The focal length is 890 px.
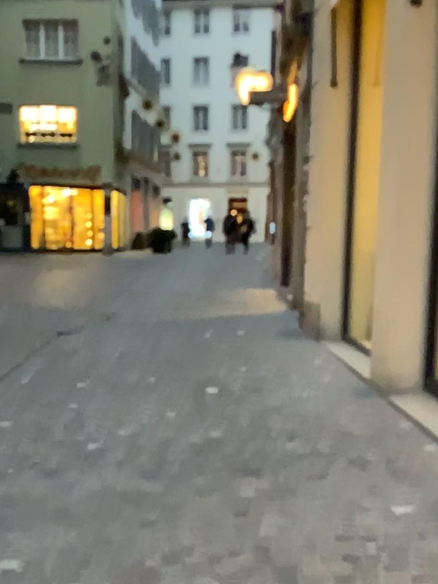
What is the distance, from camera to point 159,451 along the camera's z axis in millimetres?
4814

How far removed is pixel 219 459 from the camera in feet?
15.2

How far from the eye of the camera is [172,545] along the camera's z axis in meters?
3.40

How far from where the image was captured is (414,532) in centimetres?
353
